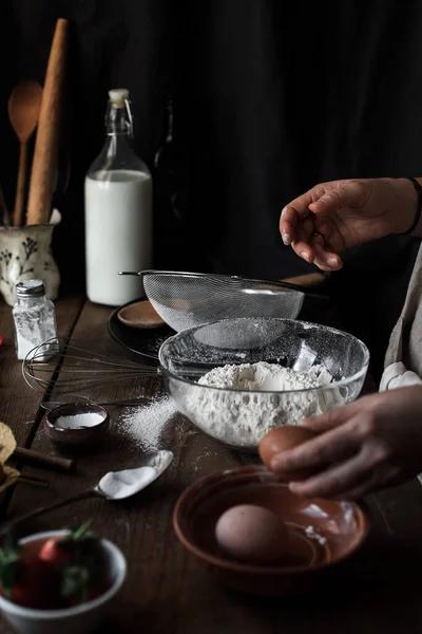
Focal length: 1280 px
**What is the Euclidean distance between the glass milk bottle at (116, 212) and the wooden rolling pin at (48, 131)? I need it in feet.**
0.5 ft

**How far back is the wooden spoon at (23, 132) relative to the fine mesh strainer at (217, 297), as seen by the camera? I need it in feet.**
0.8 ft

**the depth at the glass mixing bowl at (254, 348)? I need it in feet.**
4.9 ft

